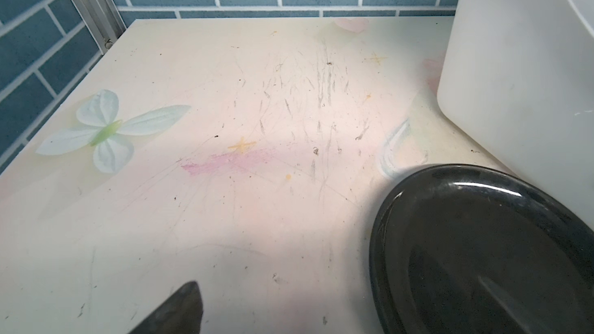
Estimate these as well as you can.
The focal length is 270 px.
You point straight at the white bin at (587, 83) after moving 14.0 cm right and 4.4 cm up.
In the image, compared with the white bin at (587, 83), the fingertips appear lower.
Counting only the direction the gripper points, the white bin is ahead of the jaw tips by 8.2 cm.
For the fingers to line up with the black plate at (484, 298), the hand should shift 4.7 cm right.
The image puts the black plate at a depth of 8.3 cm.
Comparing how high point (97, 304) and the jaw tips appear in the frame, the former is lower.
